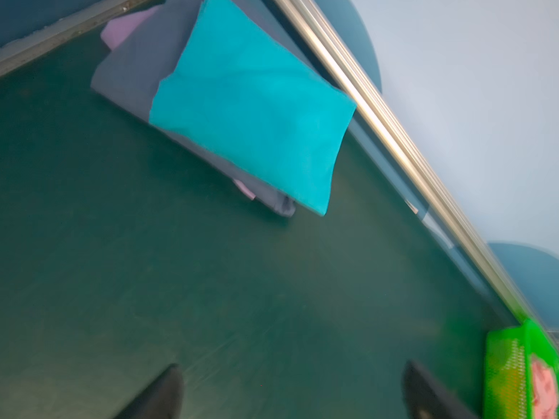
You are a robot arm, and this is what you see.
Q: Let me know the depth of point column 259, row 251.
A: ~32.3 cm.
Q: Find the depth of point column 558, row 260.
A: ~48.9 cm.
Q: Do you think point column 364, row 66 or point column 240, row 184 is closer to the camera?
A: Point column 240, row 184.
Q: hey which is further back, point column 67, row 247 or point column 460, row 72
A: Point column 460, row 72.
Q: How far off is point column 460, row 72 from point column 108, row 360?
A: ~57.0 cm.
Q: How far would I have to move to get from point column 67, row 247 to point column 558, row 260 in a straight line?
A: ~85.0 cm.
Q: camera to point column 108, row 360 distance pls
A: ~22.6 cm.
